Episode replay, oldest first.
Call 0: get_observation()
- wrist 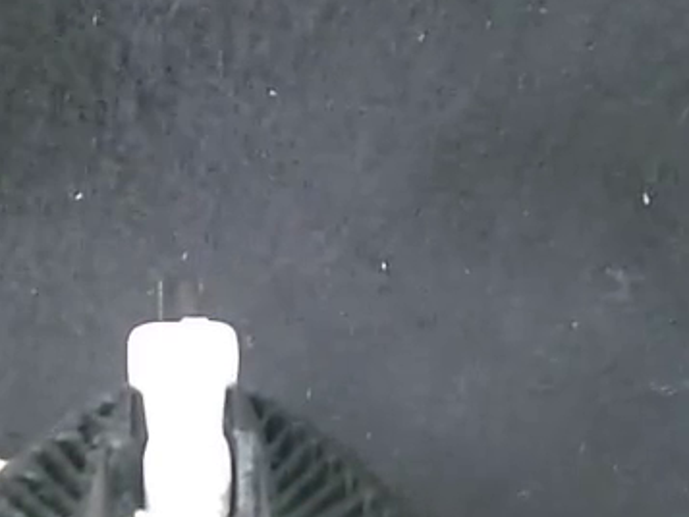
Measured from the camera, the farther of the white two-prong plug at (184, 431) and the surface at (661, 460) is the surface at (661, 460).
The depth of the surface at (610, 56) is nineteen centimetres.
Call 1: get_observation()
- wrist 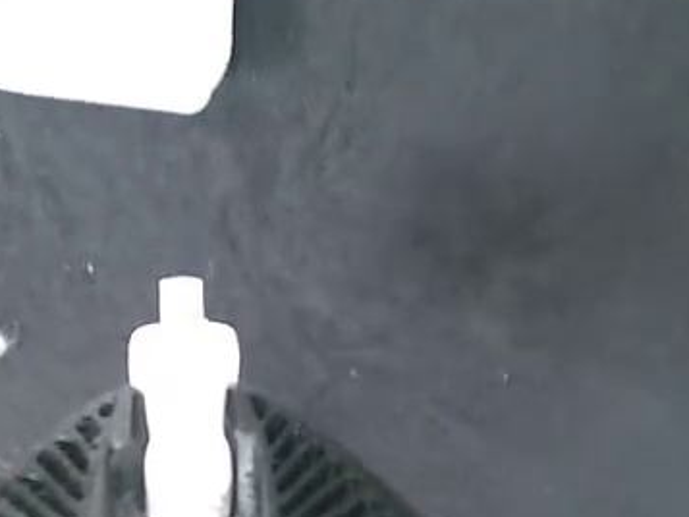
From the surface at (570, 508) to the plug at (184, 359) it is twelve centimetres.
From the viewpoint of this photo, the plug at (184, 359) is thirteen centimetres away.
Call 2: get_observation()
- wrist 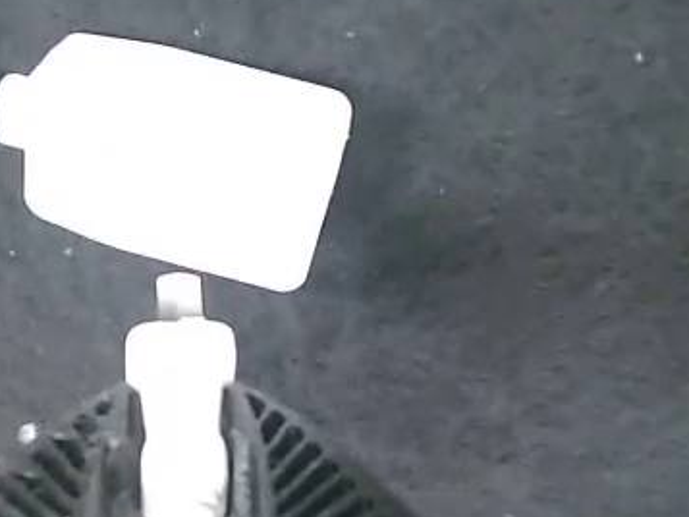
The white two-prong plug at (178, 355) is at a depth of thirteen centimetres.
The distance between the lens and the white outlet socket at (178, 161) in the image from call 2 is thirteen centimetres.
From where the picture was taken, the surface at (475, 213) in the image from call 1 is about seventeen centimetres away.
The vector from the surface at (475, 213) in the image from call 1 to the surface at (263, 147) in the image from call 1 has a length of four centimetres.
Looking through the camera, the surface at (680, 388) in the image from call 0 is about twenty-two centimetres away.
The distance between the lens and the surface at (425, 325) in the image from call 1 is eighteen centimetres.
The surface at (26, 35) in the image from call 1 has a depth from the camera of thirteen centimetres.
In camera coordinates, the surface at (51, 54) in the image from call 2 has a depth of fourteen centimetres.
